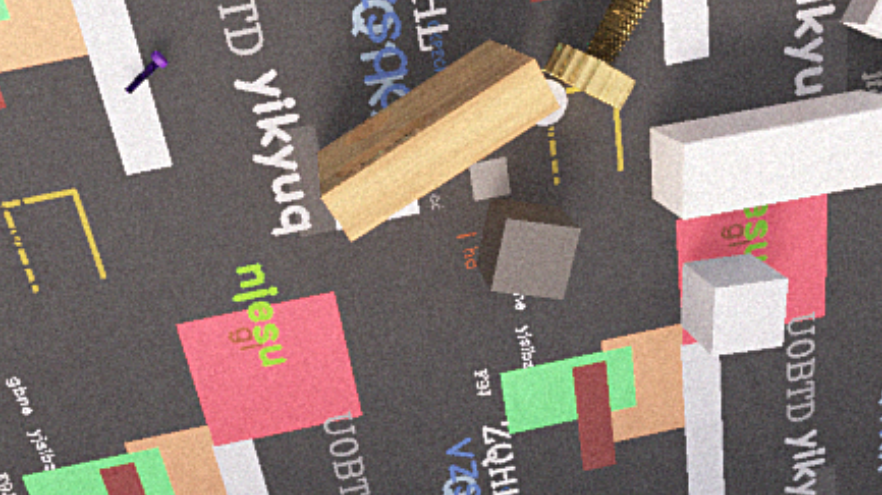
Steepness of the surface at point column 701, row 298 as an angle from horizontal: 90 deg
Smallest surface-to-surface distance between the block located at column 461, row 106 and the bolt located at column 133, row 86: 3.0 in
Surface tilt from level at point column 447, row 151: 0 deg
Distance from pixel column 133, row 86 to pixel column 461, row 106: 5.9 in
